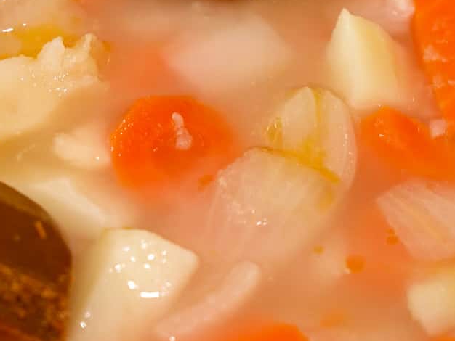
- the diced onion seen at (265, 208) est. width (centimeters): 2.0
